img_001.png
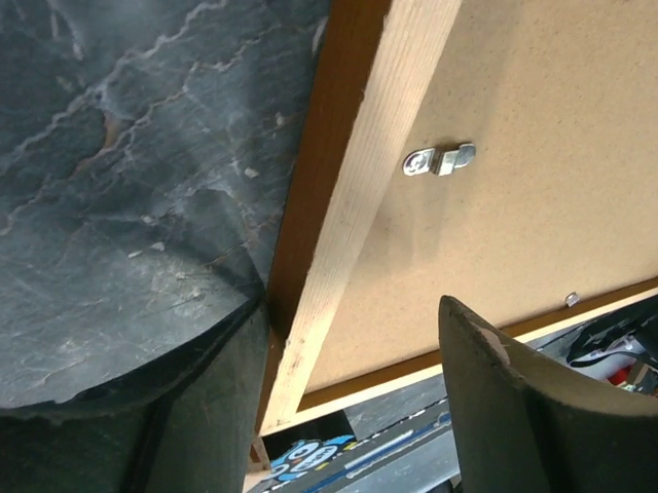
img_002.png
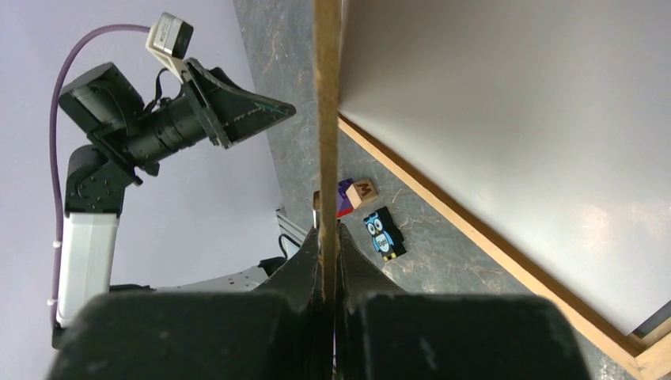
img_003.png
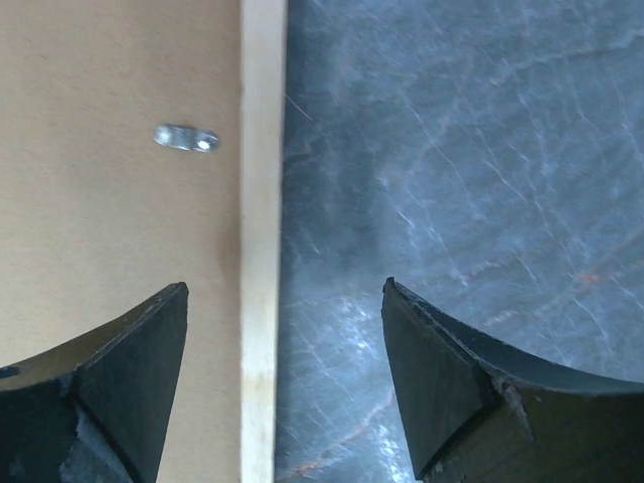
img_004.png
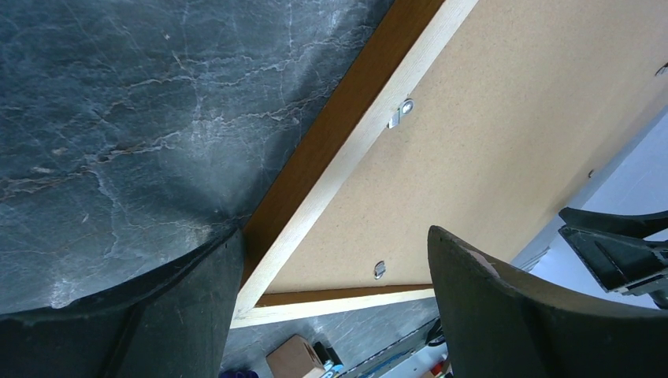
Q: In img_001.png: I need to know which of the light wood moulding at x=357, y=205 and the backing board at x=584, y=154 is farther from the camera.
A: The backing board, it's more distant.
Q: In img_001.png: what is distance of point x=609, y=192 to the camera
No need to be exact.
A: That's 18cm.
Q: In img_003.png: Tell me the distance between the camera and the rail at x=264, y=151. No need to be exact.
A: The depth is 18cm.
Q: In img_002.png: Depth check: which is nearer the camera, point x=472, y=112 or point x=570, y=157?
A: That's point x=570, y=157.
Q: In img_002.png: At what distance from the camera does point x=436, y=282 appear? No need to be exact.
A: The depth is 43cm.
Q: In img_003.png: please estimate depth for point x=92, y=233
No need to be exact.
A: Roughly 18cm.
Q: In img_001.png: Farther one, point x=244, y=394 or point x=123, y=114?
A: The farther one is point x=244, y=394.
